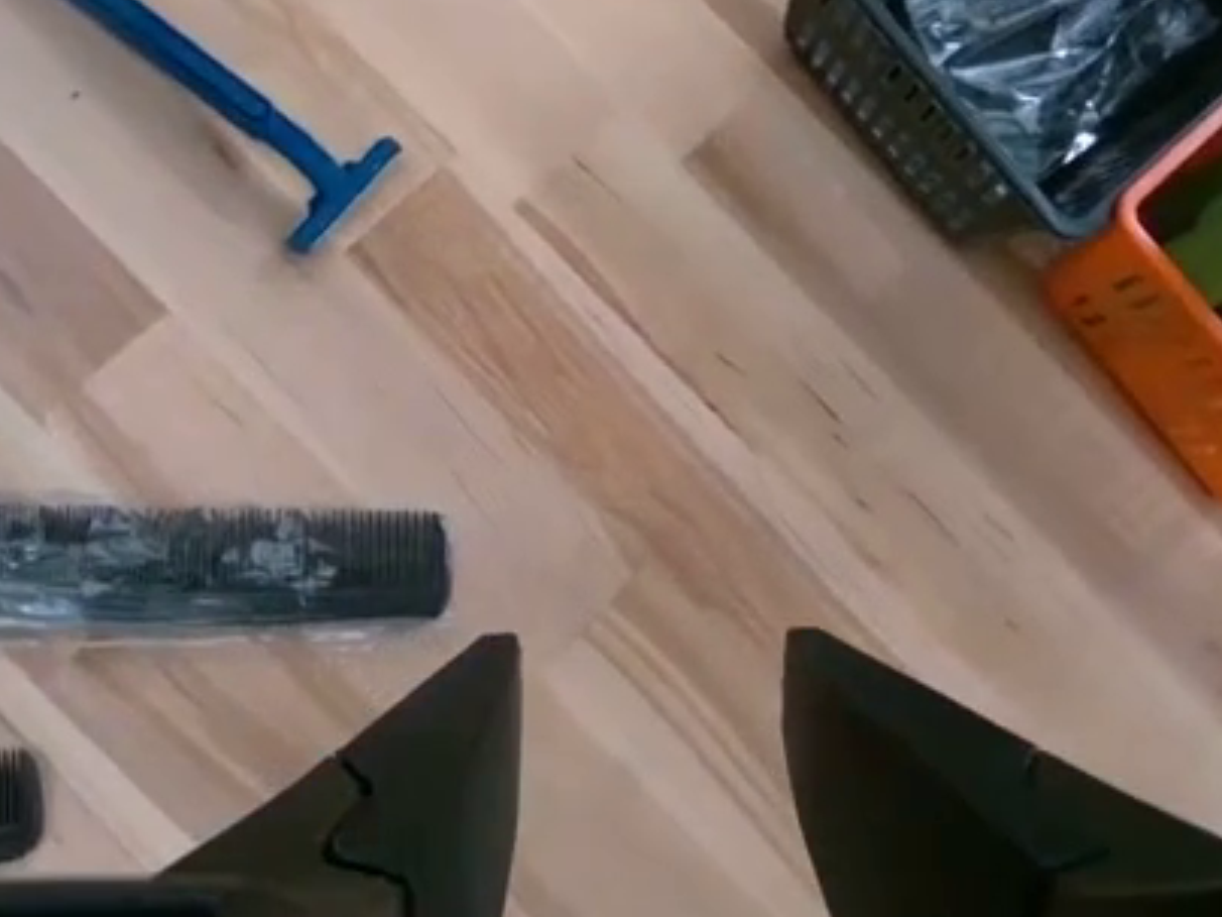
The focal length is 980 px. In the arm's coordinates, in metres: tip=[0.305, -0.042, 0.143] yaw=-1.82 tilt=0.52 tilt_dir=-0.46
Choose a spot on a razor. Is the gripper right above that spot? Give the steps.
Razor: at (207, 89)
Where the gripper would land: (543, 650)
Offset right in the image: about -0.091 m
Offset up in the image: about 0.146 m
Image right, in the arm's axes = (cos(yaw), sin(yaw)) = (cos(-1.82), sin(-1.82)) = (-0.247, -0.969)
Image up, in the arm's axes = (-sin(yaw), cos(yaw)) = (0.969, -0.247)
Move = offset right * image right + offset up * image up = -0.091 * (-0.247, -0.969) + 0.146 * (0.969, -0.247) = (0.164, 0.052) m
New position = tip + move = (0.305, -0.042) + (0.164, 0.052) = (0.469, 0.010) m
Length of the move = sqrt(0.164^2 + 0.052^2) = 0.172 m
Lined up (within 0.02 m)? 0.172 >= 0.02, so no
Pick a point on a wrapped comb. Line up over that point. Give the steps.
Wrapped comb: at (192, 561)
Where the gripper would land: (543, 650)
Offset right in the image: about -0.089 m
Offset up in the image: about 0.023 m
Image right, in the arm's axes = (cos(yaw), sin(yaw)) = (cos(-1.82), sin(-1.82)) = (-0.247, -0.969)
Image up, in the arm's axes = (-sin(yaw), cos(yaw)) = (0.969, -0.247)
Move = offset right * image right + offset up * image up = -0.089 * (-0.247, -0.969) + 0.023 * (0.969, -0.247) = (0.044, 0.081) m
New position = tip + move = (0.305, -0.042) + (0.044, 0.081) = (0.349, 0.039) m
Length of the move = sqrt(0.044^2 + 0.081^2) = 0.092 m
Lined up to begin with (within 0.02 m)? 0.092 >= 0.02, so no
